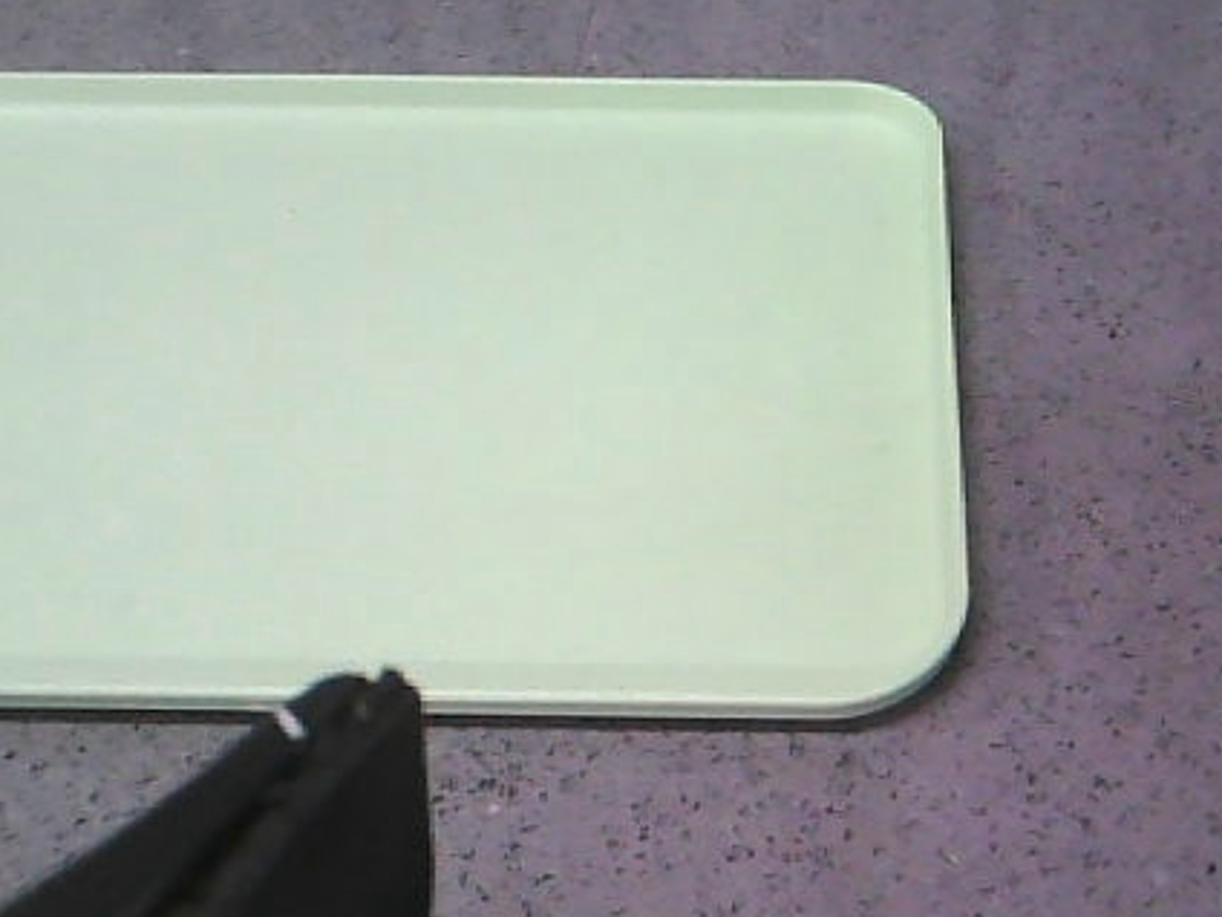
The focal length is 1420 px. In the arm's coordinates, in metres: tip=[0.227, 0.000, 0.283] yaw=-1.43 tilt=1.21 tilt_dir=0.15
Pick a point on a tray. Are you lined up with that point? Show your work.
Tray: pixel (528, 393)
Going straight down, the gripper lands: below the image
Gap right in the image ~ -0.094 m
Gap up in the image ~ 0.235 m
Image right, in the arm's axes = (cos(yaw), sin(yaw)) = (cos(-1.43), sin(-1.43)) = (0.140, -0.990)
Image up, in the arm's axes = (-sin(yaw), cos(yaw)) = (0.990, 0.140)
Move = gap right * image right + gap up * image up = -0.094 * (0.140, -0.990) + 0.235 * (0.990, 0.140) = (0.219, 0.126) m
Target = tip + move = (0.227, 0.000) + (0.219, 0.126) = (0.446, 0.126) m
Distance to move = sqrt(0.219**2 + 0.126**2) = 0.253 m
Lined up (within 0.02 m)? 0.253 >= 0.02, so no
